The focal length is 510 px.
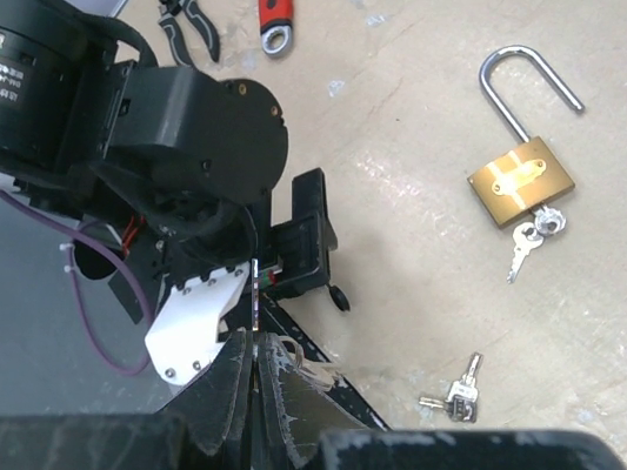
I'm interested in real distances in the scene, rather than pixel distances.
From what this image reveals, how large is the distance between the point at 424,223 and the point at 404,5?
0.20 metres

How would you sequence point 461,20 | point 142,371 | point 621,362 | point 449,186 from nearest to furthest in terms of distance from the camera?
point 621,362 < point 449,186 < point 461,20 < point 142,371

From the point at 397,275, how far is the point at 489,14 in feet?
0.74

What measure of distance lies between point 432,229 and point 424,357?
100 mm

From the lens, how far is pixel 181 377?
284mm

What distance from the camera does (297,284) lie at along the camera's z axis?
1.029 feet

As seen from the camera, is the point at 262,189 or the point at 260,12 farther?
the point at 260,12

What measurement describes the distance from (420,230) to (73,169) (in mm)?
276

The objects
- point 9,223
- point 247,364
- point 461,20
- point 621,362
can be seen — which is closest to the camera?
point 247,364

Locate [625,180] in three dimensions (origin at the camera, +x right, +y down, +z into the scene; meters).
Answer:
(0.211, -0.037, 0.369)

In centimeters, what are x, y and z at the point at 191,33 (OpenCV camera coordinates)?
(-14.0, -23.0, 58.0)

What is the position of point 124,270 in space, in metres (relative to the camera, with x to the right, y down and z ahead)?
(-0.200, 0.038, 0.520)

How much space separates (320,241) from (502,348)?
16.1cm

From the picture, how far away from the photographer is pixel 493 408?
1.208ft

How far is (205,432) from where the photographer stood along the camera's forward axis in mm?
72

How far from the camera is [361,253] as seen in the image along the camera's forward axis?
43.5 cm

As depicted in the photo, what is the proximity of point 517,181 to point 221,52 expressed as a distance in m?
0.34

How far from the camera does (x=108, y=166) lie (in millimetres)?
222

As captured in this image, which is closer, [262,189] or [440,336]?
[262,189]

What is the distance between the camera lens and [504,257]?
389 millimetres

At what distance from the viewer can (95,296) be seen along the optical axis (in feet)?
1.78

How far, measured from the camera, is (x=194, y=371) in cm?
28.1

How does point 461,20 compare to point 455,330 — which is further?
point 461,20
